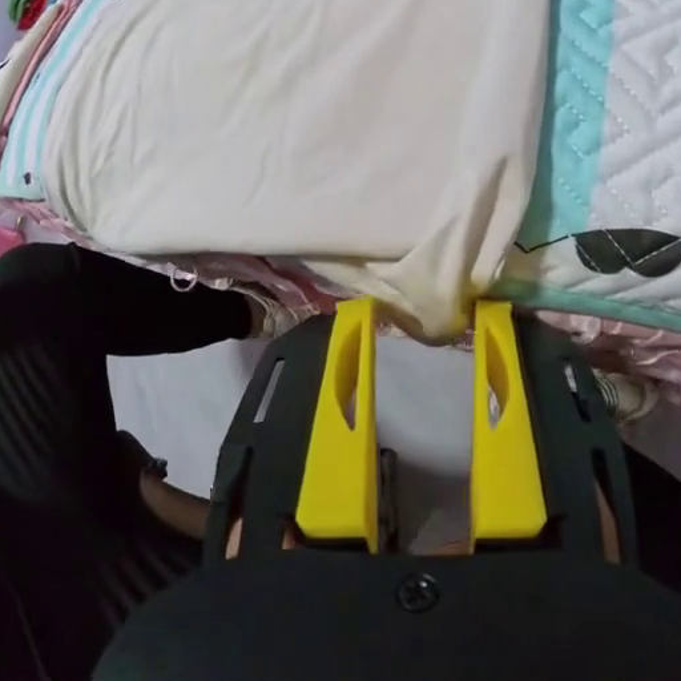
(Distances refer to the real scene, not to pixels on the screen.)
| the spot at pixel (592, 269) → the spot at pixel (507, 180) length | 48 millimetres |
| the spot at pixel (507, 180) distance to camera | 117 millimetres |
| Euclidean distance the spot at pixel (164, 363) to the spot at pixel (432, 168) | 1274 millimetres |
